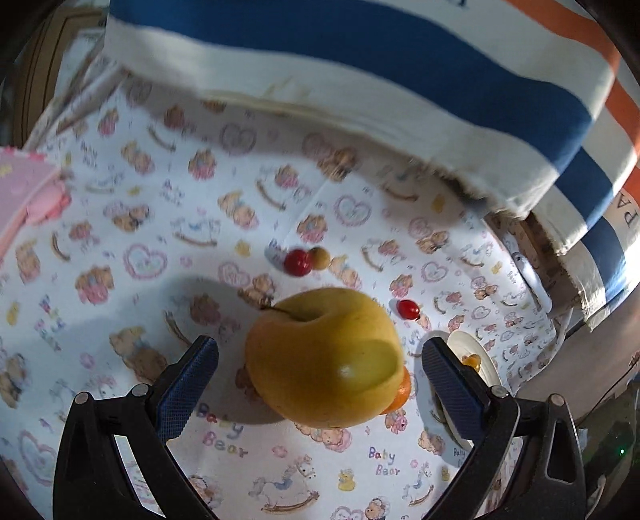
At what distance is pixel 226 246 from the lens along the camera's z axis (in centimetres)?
20.9

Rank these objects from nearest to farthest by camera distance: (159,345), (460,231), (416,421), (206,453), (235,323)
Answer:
(206,453) → (159,345) → (235,323) → (416,421) → (460,231)

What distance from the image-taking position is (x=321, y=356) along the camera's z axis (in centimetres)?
10.0

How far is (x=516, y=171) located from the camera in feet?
0.36

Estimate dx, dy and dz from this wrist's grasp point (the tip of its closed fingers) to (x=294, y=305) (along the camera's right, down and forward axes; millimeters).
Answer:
(-13, -13, 5)

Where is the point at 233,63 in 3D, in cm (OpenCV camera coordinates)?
(-5.6, -13.5, 11.4)

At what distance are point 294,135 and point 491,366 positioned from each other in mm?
434

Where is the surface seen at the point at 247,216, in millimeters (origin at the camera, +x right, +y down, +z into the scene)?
(-72, -52, 239)

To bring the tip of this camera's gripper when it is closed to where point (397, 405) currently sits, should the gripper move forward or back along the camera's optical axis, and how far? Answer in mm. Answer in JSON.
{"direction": "forward", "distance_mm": 28}

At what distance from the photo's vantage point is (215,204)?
0.23 meters

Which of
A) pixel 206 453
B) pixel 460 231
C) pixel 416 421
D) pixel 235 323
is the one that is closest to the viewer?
pixel 206 453

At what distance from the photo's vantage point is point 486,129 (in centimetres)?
11.9

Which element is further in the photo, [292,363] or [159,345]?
[159,345]

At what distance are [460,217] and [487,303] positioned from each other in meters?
0.17

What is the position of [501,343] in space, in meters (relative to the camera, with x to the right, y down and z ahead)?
(0.362, 0.152, 0.371)

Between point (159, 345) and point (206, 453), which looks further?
point (159, 345)

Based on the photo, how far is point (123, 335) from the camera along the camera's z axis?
4.46 inches

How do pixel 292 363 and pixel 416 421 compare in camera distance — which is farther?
pixel 416 421

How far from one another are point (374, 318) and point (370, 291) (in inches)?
6.65

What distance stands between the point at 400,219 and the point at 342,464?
227mm

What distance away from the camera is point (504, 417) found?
4.7cm

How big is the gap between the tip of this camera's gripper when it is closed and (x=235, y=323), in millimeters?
72

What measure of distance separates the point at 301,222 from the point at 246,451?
0.691 ft

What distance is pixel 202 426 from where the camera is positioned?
0.360 feet

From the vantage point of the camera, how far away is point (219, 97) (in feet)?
0.41

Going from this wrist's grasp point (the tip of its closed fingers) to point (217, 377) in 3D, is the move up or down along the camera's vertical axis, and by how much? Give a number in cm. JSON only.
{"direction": "down", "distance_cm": 3.5}

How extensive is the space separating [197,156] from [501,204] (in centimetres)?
26.0
